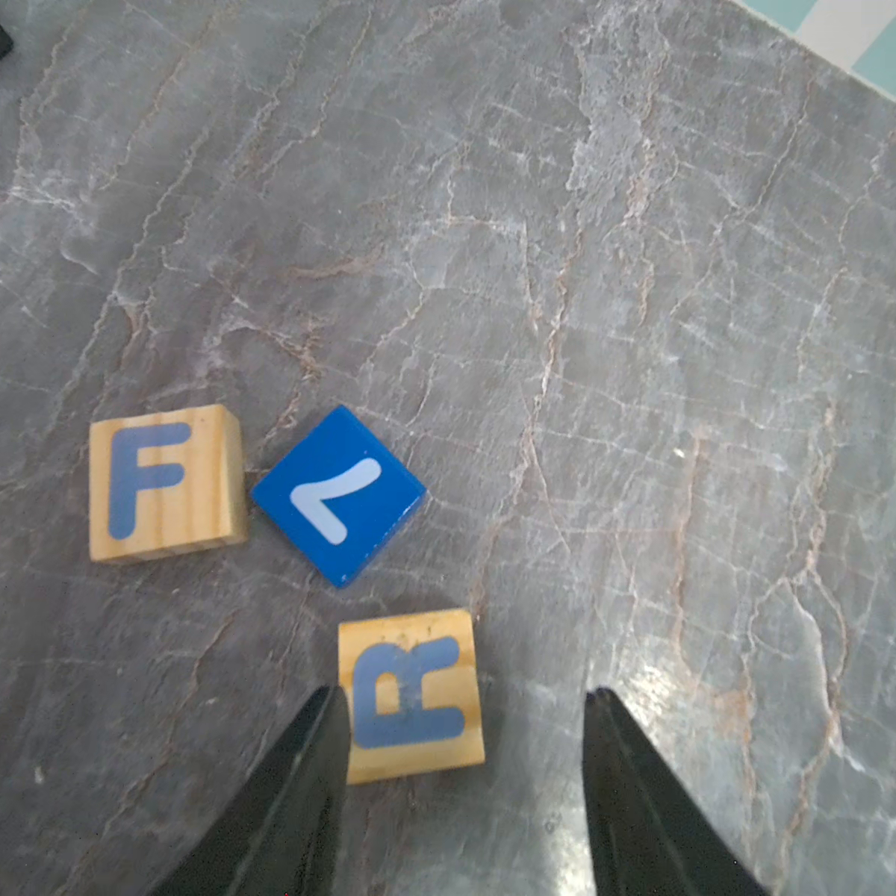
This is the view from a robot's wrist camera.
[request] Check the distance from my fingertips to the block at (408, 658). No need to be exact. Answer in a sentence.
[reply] The gap is 2 centimeters.
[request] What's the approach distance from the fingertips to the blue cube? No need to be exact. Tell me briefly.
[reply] About 4 centimeters, forward only.
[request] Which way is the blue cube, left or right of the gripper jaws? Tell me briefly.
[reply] Easy: left.
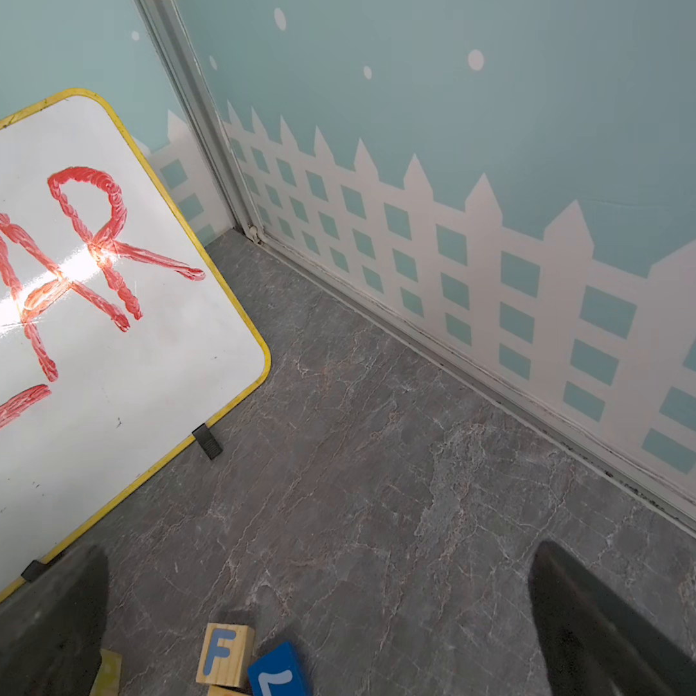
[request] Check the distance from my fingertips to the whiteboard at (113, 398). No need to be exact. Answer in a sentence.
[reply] The gap is 32 centimeters.
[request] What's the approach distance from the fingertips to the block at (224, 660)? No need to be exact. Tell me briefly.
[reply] About 10 centimeters, forward only.
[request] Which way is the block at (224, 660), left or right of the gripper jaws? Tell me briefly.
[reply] Easy: left.
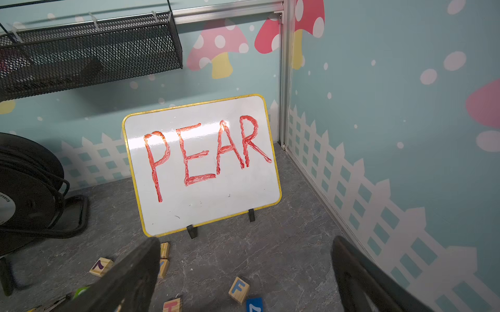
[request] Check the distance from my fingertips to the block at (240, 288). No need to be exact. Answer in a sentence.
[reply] The gap is 31 centimeters.
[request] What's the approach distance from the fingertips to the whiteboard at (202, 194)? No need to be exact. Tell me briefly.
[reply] About 29 centimeters, forward only.
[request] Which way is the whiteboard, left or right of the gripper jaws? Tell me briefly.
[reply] Easy: left.
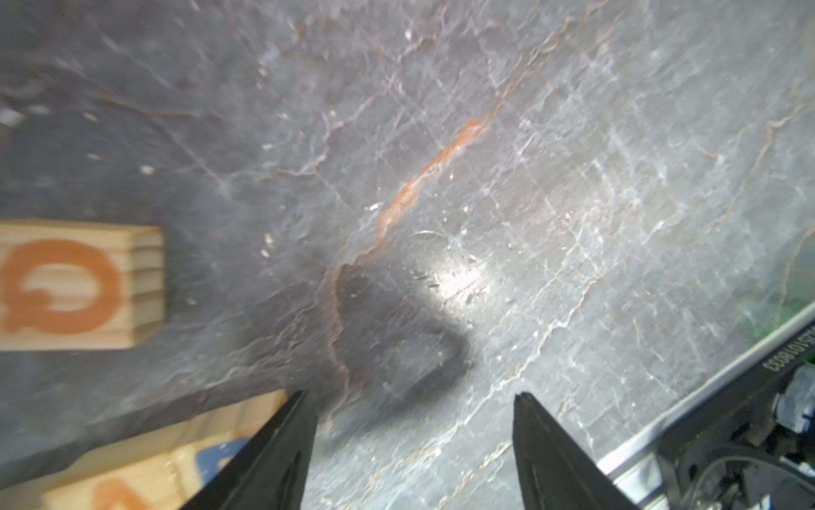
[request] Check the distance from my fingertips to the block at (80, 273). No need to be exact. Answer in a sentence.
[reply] The gap is 10 centimeters.
